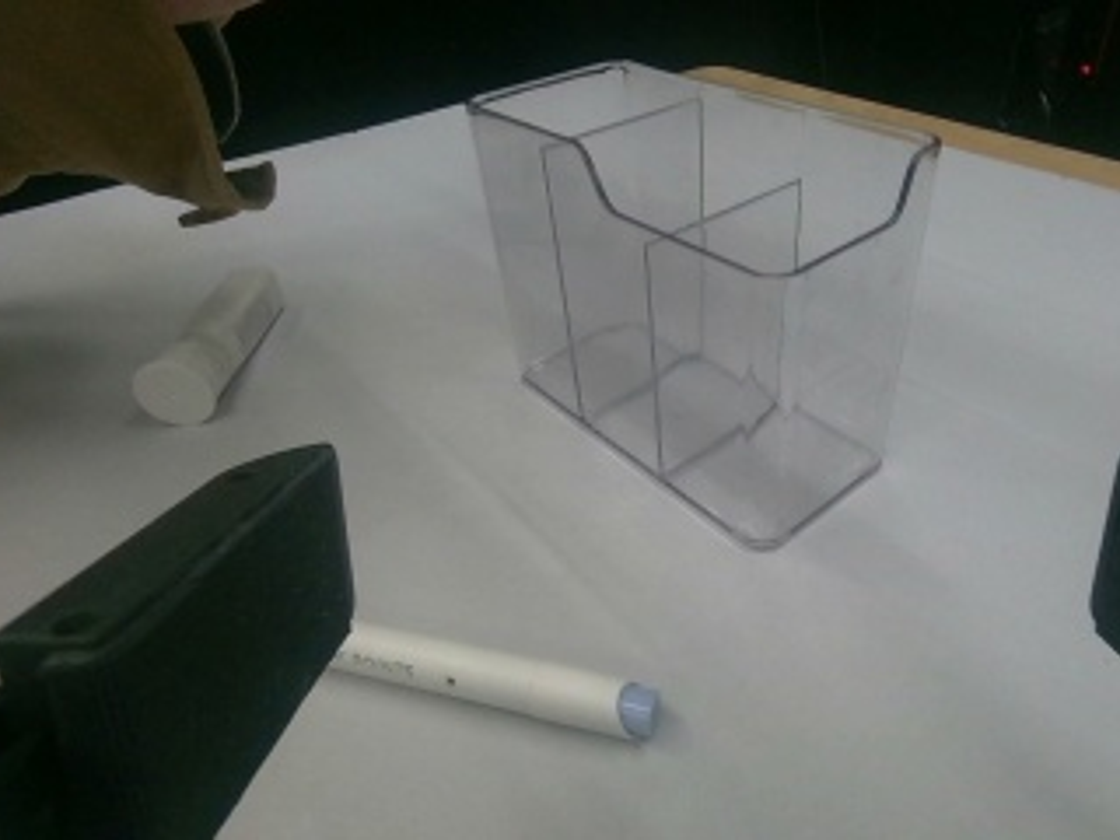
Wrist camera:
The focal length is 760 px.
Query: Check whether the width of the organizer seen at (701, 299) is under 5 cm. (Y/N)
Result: N.
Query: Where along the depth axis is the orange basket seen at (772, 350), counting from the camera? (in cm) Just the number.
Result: Orange basket not visible.
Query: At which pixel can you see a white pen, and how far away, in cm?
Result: (491, 673), 17.6 cm
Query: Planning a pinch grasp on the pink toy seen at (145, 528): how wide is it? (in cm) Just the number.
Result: Not in this picture.
